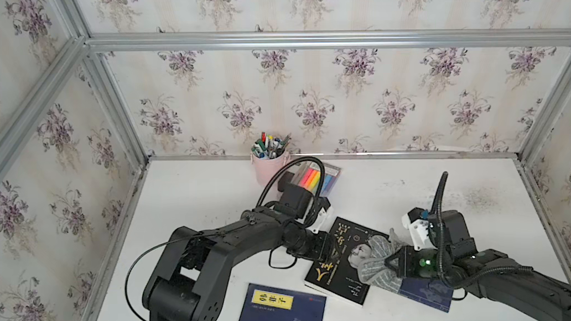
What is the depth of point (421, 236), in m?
0.848
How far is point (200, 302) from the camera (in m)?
0.531
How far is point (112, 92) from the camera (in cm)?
106.6
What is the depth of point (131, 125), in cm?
117.0
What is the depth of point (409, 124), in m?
1.215
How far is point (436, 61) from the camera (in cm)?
106.7
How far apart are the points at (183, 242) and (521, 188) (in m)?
0.987
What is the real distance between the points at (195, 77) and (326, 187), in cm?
46.2
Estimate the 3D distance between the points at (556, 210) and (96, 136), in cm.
128.4
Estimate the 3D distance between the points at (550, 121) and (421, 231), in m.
0.610
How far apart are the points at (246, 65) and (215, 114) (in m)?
0.185
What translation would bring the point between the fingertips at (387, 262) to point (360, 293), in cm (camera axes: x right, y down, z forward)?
-5.8, 7.6, 2.4
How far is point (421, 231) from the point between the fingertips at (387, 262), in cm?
11.5
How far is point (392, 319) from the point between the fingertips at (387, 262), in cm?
13.0
